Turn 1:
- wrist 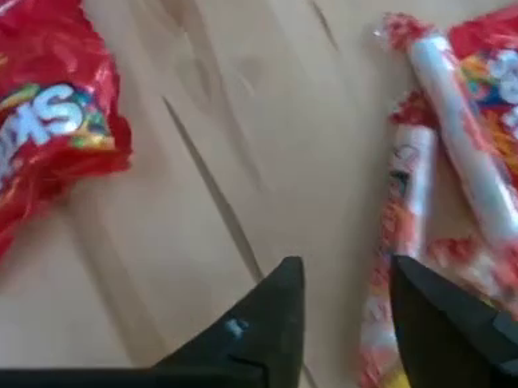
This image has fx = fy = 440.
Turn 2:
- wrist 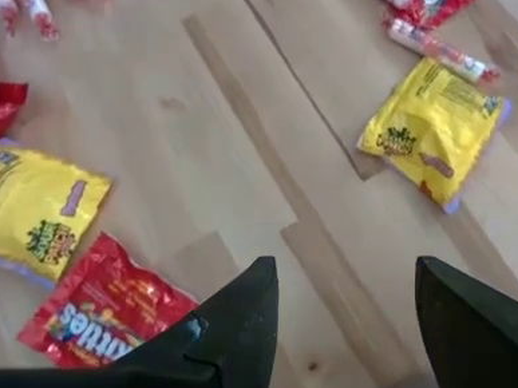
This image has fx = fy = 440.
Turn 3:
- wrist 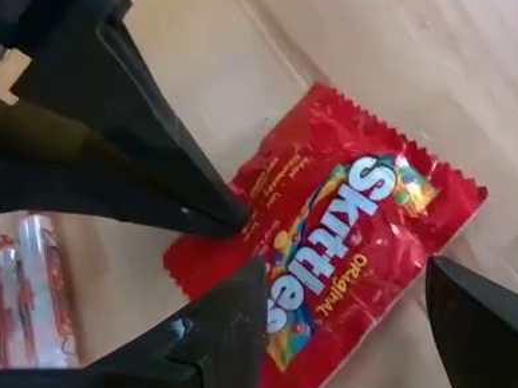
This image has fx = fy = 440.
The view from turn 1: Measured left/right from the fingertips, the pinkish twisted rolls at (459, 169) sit 3.3 cm to the right.
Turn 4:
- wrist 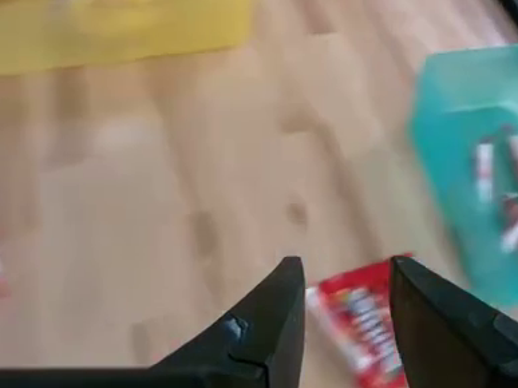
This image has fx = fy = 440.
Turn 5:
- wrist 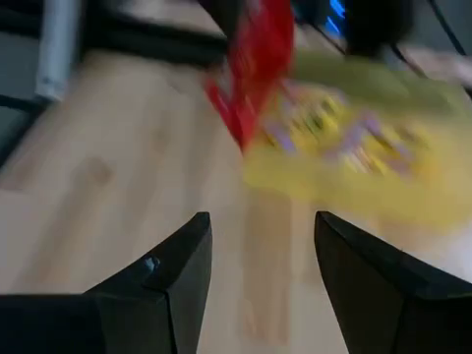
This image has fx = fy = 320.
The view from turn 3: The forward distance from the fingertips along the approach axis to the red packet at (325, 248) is 2.3 cm.
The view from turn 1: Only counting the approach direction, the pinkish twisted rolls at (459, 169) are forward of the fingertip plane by 3.2 cm.
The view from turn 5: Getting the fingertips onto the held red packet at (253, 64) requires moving 0.6 cm to the left, 5.2 cm up and 4.4 cm forward.
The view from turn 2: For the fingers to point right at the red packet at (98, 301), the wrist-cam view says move down.
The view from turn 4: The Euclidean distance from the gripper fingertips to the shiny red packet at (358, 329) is 18.1 cm.
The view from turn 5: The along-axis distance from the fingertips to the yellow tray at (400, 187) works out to 17.6 cm.
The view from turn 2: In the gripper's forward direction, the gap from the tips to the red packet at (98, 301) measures 10.8 cm.
